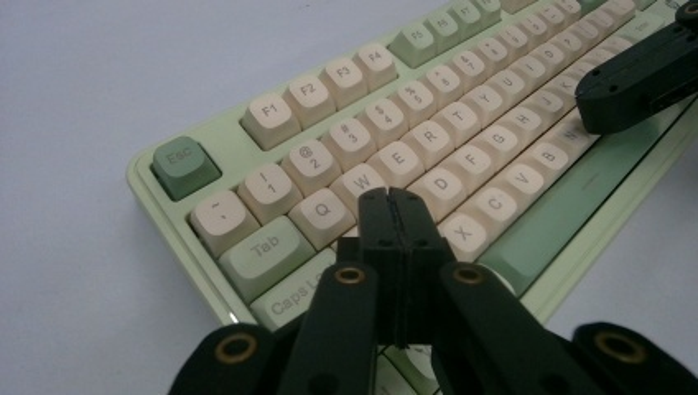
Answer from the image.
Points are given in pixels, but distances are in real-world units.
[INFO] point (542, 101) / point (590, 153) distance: 3.2 cm.
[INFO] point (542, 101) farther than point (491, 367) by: 11.8 cm.
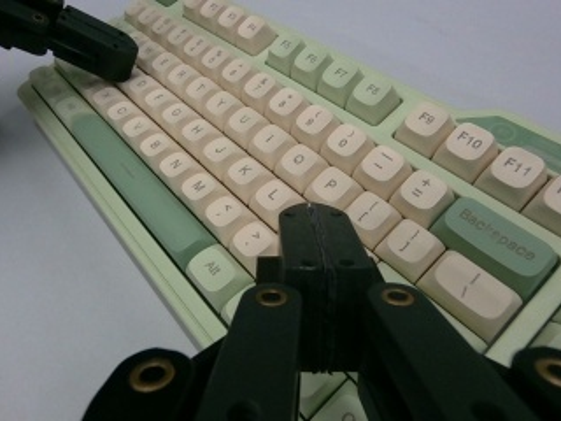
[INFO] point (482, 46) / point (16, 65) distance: 34.5 cm.
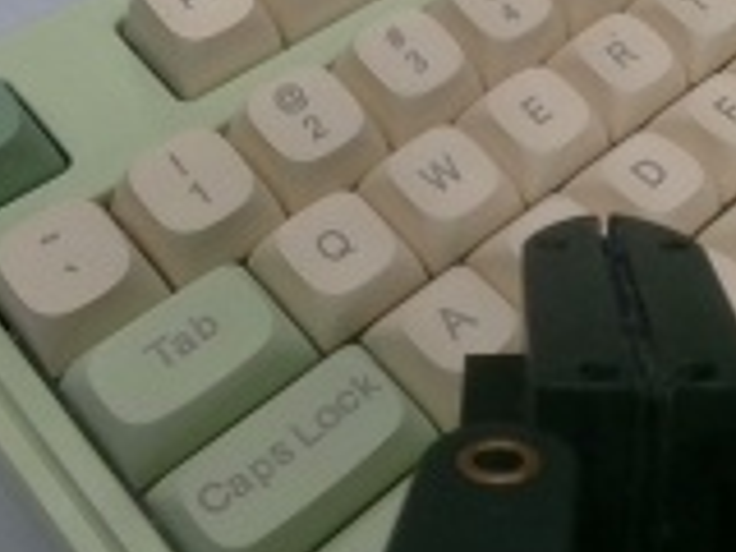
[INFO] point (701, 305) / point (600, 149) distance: 7.4 cm.
